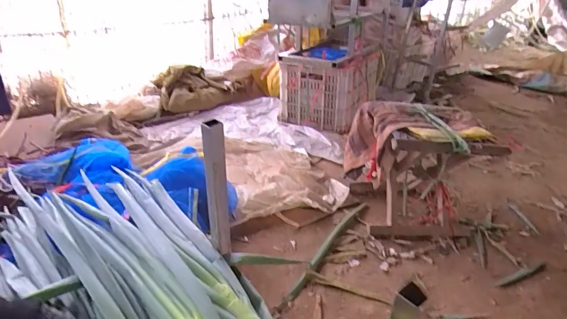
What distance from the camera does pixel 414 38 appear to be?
2177 millimetres

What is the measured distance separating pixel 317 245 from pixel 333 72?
33.60 inches

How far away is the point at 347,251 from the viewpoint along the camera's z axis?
1.022 meters

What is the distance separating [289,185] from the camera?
1251 millimetres

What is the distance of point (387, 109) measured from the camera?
3.654 feet

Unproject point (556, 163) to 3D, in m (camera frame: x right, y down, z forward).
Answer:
(1.180, 0.018, 1.605)

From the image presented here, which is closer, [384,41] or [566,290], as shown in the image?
[566,290]

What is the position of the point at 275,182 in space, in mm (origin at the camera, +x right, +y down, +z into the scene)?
(-28, 78, 1264)

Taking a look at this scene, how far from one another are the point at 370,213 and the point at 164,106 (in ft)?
3.518

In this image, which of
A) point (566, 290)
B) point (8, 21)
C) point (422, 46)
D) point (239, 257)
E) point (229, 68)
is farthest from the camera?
point (422, 46)

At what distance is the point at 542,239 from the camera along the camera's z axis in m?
1.138

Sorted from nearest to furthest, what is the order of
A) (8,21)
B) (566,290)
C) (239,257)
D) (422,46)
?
(239,257) < (566,290) < (8,21) < (422,46)

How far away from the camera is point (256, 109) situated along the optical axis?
193.1 centimetres

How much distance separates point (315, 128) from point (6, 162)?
1194 mm

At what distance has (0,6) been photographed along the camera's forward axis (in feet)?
4.147

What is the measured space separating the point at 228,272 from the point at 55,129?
1021mm

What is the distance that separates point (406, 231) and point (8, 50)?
5.002 ft

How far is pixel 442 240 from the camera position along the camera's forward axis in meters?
1.095

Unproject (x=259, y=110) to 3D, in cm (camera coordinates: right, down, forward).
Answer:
(-12.5, -25.2, 192.4)

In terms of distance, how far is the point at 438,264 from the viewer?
1027mm

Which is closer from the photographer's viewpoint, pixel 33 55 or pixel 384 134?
pixel 384 134

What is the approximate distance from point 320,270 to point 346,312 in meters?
0.129

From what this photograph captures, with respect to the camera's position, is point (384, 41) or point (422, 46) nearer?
point (384, 41)
